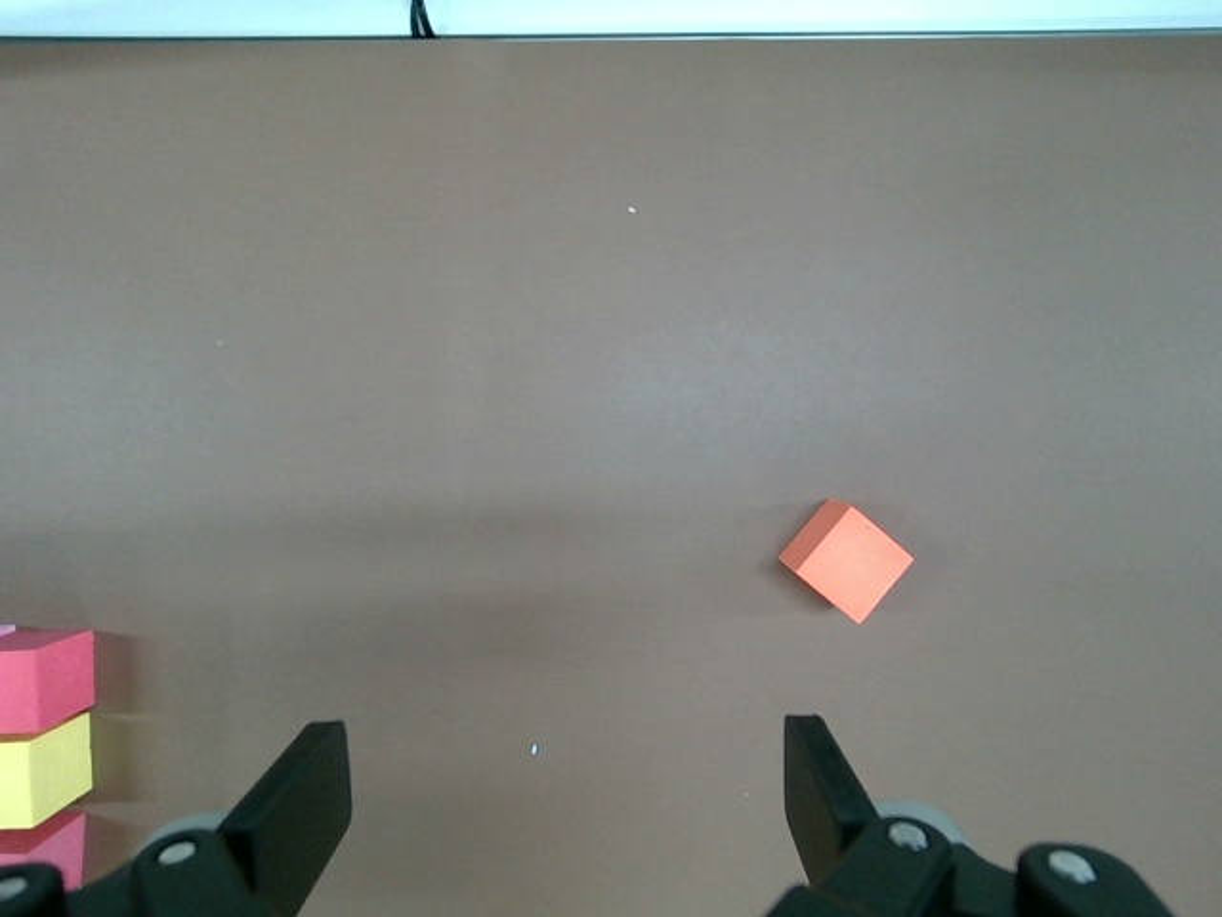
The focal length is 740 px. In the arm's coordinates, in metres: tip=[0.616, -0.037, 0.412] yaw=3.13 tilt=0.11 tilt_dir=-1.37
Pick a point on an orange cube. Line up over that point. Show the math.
Orange cube: at (842, 554)
Going straight down, the gripper lands at: (609, 531)
Gap right in the picture ≈ 0.165 m
Gap up in the picture ≈ -0.012 m
Picture right, in the arm's axes = (cos(yaw), sin(yaw)) = (cos(3.13), sin(3.13)) = (-1.000, 0.012)
Picture up, in the arm's axes = (-sin(yaw), cos(yaw)) = (-0.012, -1.000)
Move = gap right × picture right + gap up × picture up = 0.165 × (-1.000, 0.012) + (-0.012) × (-0.012, -1.000) = (-0.165, 0.014) m
New position = tip + move = (0.616, -0.037) + (-0.165, 0.014) = (0.451, -0.023) m
Distance to move = √((-0.165)² + 0.014²) = 0.166 m
Lined up already (within 0.02 m)? 0.166 ≥ 0.02, so no
